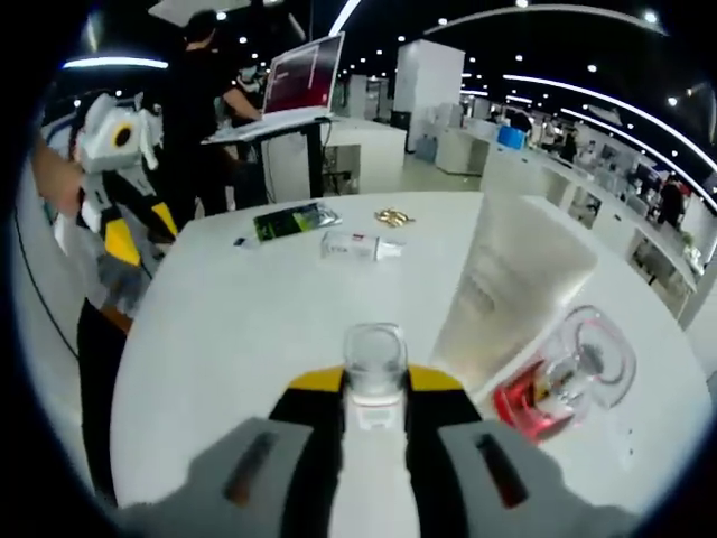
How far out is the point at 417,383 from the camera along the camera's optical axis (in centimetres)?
8.7

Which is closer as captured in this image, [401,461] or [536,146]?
[401,461]

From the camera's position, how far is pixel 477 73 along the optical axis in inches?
147.01

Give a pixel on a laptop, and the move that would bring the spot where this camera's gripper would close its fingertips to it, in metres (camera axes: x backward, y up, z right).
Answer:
[301,76], offset (-0.361, 0.584, -0.218)

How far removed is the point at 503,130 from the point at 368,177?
1.86 meters

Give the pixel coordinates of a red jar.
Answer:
[560,383]

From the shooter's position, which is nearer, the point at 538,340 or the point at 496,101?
the point at 538,340

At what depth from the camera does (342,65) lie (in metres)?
3.82

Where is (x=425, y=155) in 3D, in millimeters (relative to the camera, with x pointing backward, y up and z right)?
(-3950, 1983, 933)

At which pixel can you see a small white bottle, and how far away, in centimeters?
(374,356), 9.9 centimeters

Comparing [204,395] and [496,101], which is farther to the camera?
[496,101]

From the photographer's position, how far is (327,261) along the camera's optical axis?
339 mm

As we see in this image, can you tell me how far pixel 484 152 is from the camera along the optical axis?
331.9cm

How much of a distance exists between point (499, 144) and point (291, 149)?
2337 mm

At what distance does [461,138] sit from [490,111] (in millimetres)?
2002

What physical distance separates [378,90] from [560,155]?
4.29 meters

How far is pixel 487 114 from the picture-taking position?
400.6 cm

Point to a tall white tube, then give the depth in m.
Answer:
(511,281), 0.081 m

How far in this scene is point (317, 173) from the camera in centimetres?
77.2

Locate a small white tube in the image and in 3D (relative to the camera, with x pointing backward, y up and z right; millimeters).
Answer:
[359,248], at (-339, 21, -22)

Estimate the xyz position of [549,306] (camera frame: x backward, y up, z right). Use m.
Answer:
(-0.065, -0.015, 0.062)

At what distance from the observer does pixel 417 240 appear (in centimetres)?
40.1
